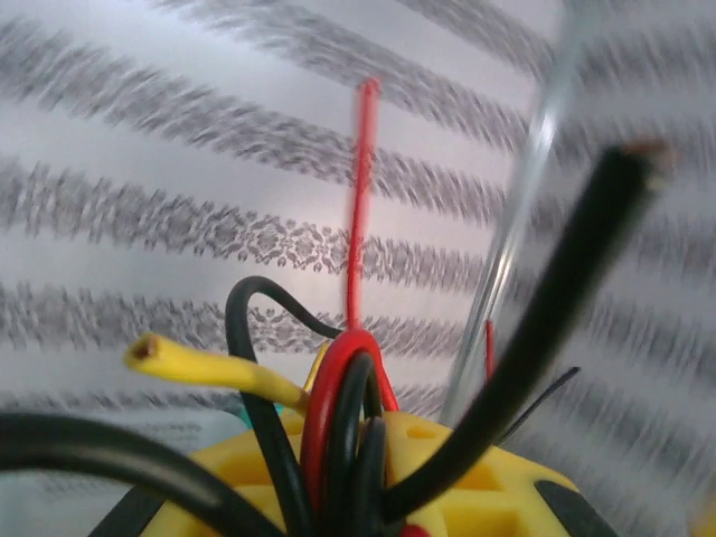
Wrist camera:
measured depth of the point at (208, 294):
23 in
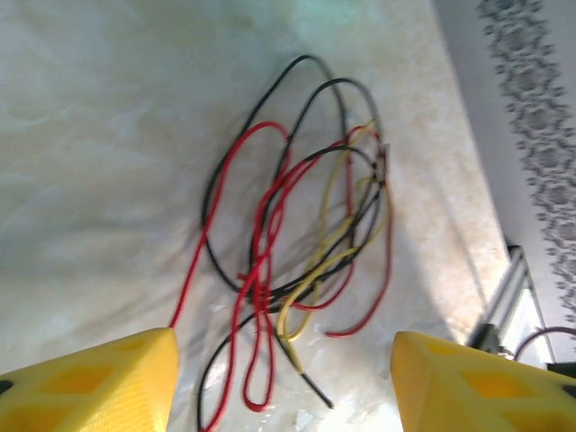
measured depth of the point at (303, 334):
9 in
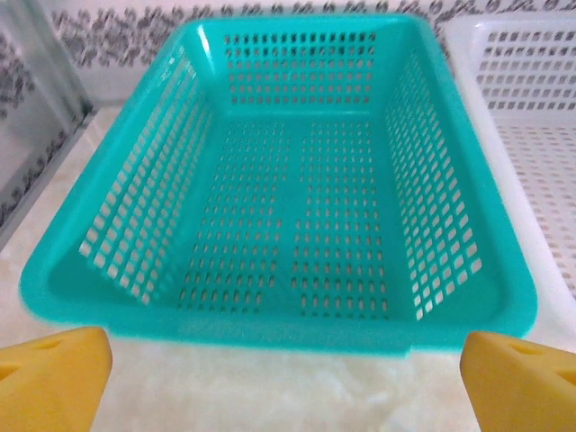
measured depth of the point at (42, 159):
19 in
